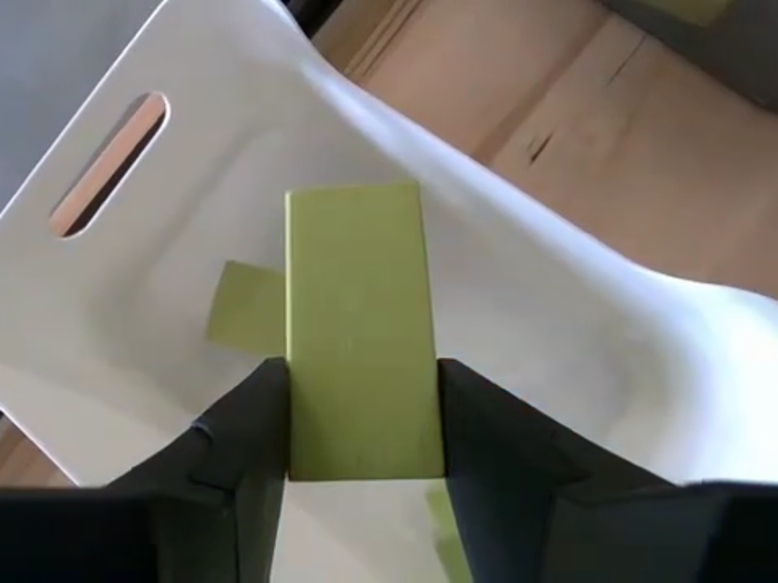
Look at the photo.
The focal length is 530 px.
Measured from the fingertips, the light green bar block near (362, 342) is 0.6 inches away.
